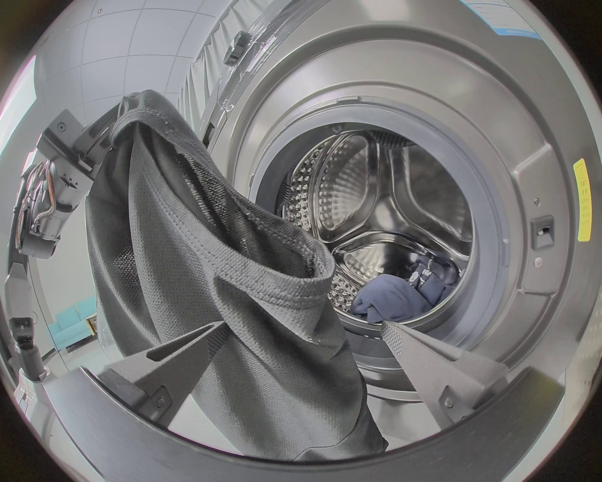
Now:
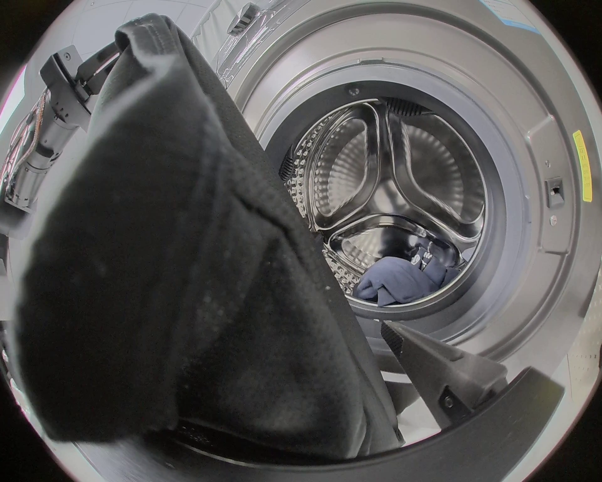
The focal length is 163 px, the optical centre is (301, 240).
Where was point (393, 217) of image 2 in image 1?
[392, 234]
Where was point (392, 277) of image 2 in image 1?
[382, 297]
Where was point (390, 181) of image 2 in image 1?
[390, 198]
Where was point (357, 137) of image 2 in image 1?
[359, 152]
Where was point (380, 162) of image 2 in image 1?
[379, 178]
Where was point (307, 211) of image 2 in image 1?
[311, 225]
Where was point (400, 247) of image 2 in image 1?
[401, 262]
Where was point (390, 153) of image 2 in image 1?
[390, 168]
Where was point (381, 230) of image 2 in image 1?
[382, 245]
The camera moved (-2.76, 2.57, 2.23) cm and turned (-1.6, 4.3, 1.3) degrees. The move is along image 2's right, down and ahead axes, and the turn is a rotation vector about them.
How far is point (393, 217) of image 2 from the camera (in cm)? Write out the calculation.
Match in image 1: (392, 234)
Lens distortion: too large to triangulate
Depth by eye ~ 37.1 cm
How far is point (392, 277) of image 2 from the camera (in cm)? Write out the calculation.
Match in image 1: (382, 297)
Lens distortion: too large to triangulate
Depth by eye ~ 24.0 cm
